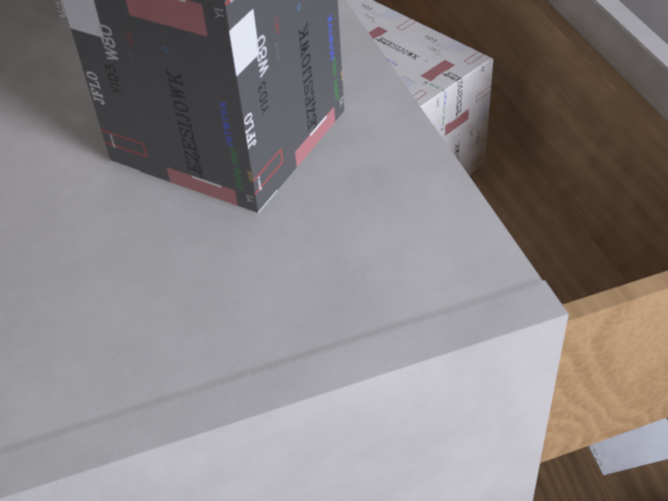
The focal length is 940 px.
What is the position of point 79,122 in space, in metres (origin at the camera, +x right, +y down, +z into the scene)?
(-0.107, -0.054, 0.393)

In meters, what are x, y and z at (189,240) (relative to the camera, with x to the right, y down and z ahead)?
(-0.052, -0.004, 0.341)

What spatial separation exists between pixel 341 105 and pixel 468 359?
13.0 cm

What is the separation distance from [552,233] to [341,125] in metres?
0.19

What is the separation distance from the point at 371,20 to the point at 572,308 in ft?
0.84

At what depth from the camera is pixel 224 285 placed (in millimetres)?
325

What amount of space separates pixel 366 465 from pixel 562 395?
0.11m

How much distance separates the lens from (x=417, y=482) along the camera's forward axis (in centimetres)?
34.9

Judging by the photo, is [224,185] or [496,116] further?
[496,116]

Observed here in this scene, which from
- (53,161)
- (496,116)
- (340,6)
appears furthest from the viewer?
(496,116)

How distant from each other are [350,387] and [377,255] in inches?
2.22

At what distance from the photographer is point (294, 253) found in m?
0.33

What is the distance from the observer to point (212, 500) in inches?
12.19

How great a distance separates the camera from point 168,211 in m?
0.35

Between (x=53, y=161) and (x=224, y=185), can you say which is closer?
(x=224, y=185)

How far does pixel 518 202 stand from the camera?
0.55m

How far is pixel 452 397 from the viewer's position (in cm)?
31.7

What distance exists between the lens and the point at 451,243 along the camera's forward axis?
0.33m

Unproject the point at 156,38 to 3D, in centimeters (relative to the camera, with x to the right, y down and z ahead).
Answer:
(-5.9, -7.0, 31.0)

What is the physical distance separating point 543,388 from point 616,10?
22.1 centimetres

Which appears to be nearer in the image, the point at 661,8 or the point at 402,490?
the point at 402,490

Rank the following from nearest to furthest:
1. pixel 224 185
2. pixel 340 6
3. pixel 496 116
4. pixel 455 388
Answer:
pixel 455 388 → pixel 224 185 → pixel 340 6 → pixel 496 116

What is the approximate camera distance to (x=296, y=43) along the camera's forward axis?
1.090 feet
